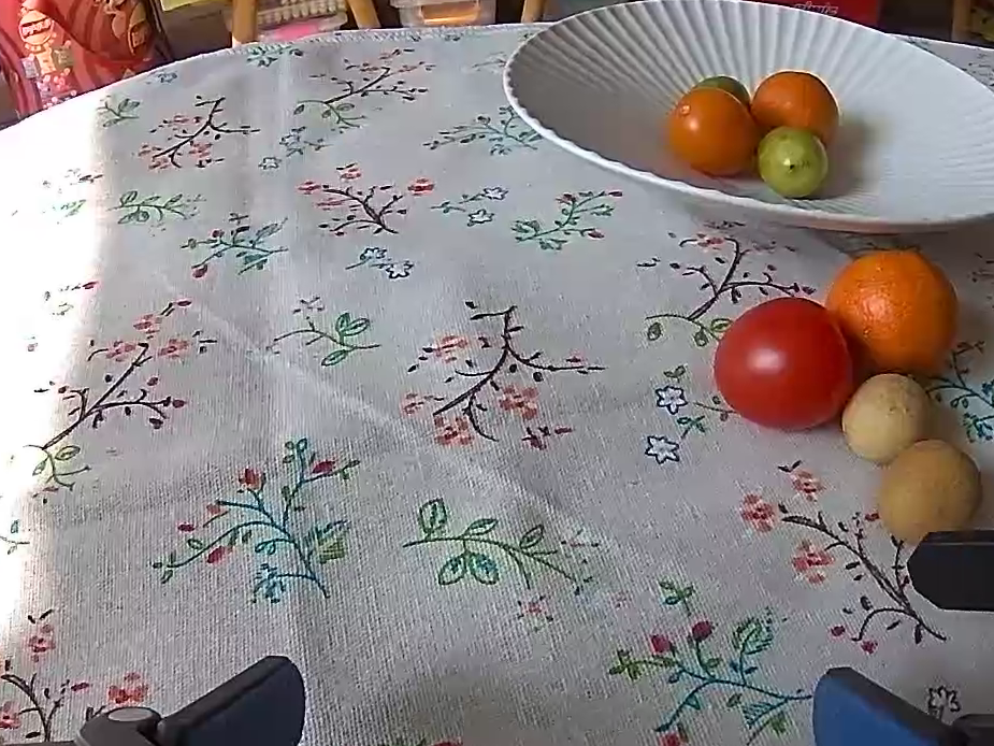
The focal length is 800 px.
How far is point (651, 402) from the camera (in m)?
0.218
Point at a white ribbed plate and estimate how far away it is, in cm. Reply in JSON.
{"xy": [926, 149], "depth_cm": 28.2}
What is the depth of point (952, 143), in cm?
27.9
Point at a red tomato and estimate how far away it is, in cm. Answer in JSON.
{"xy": [783, 363], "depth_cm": 19.7}
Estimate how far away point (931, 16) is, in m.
1.312
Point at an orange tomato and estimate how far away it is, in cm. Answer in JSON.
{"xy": [711, 130], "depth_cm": 26.8}
